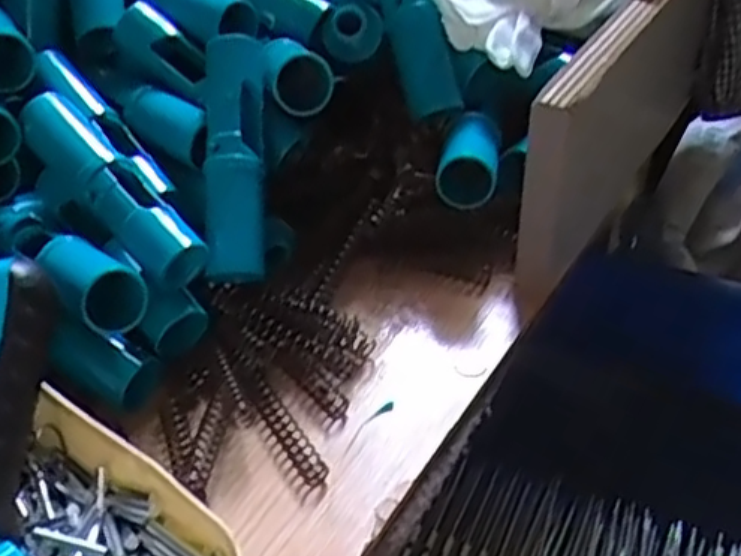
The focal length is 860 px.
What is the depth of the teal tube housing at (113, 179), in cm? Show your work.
Opposite edges: (27, 102), (194, 279)
Actual size ≈ 11.7 cm
Apparent size = √((194 − 27)² + (279 − 102)²) = 243 px
Depth = focal length × actual size / apparent size = 860 × 11.7 / 243 = 41.4 cm
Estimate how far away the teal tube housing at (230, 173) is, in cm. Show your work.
Opposite edges: (234, 34), (234, 282)
Actual size ≈ 12.4 cm
Apparent size = 282 − 34 = 248 px
Depth = focal length × actual size / apparent size = 860 × 12.4 / 248 = 43.0 cm
